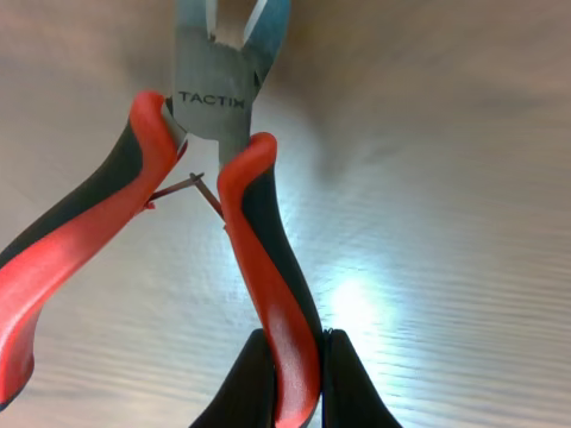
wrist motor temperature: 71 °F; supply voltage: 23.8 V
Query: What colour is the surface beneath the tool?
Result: The surface beneath the tool is a brownish grey.
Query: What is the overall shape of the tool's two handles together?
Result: A spread, inverted V
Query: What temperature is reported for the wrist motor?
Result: 71 °F
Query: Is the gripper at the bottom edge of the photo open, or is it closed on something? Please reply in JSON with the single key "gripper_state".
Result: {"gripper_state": "closed on an object"}
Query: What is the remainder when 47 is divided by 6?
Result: The remainder is 5
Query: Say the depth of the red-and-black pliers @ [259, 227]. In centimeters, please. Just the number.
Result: 8.1
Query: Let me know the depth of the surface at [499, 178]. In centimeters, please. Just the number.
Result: 15.8
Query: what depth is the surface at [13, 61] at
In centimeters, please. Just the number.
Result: 15.3
